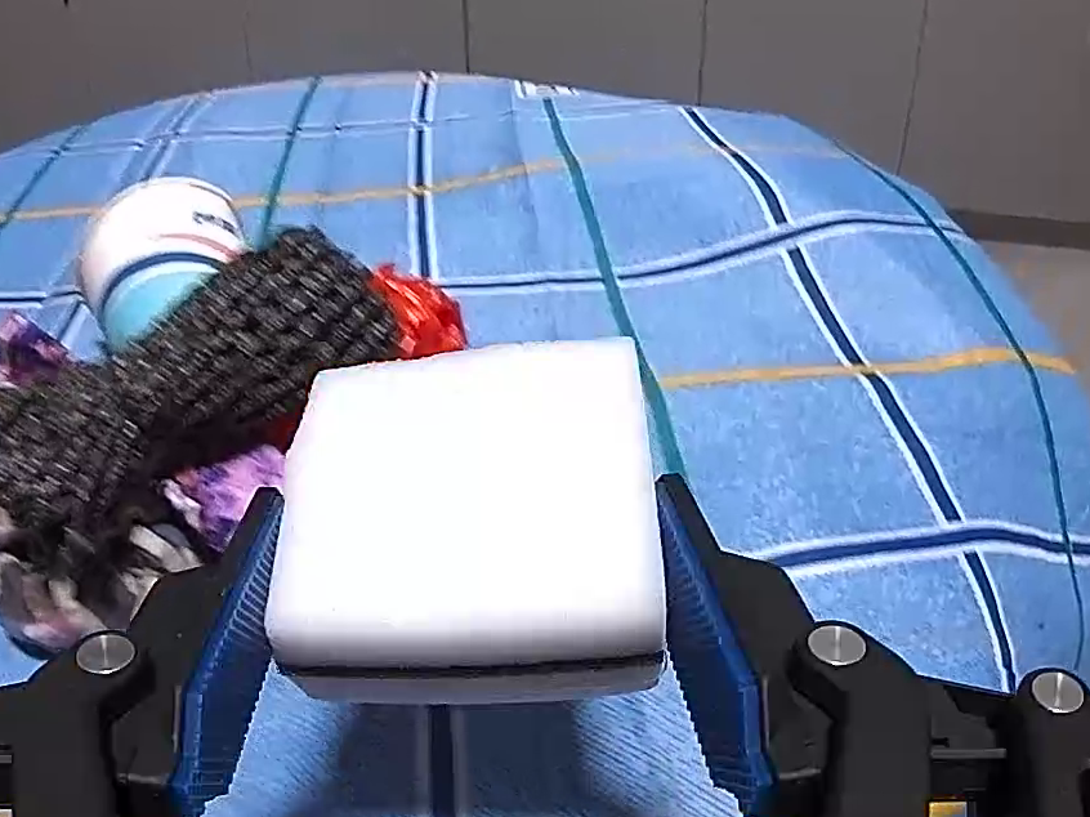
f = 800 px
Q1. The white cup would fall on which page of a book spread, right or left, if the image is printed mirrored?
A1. Right

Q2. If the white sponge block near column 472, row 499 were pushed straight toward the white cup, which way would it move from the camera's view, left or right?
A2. Left

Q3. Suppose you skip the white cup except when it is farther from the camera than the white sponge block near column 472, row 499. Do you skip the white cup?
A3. No

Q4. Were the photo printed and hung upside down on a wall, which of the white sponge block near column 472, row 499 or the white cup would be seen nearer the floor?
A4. The white cup

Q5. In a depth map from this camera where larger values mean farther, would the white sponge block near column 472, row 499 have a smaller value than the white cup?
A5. Yes

